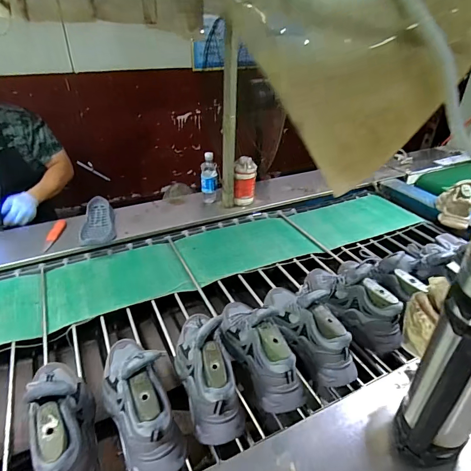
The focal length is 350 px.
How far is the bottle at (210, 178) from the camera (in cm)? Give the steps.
Opposite edges: (209, 151), (209, 203)
Actual span across the view ≈ 21.3 cm
Apparent span = 203 - 151 = 52 px
Depth = focal length × actual span / apparent span = 350 × 21.3 / 52 = 143.4 cm
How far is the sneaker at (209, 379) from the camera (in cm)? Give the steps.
Opposite edges: (192, 315), (224, 444)
Actual span across the view ≈ 27.3 cm
Apparent span = √((224 - 192)² + (444 - 315)²) = 133 px
Depth = focal length × actual span / apparent span = 350 × 27.3 / 133 = 71.8 cm
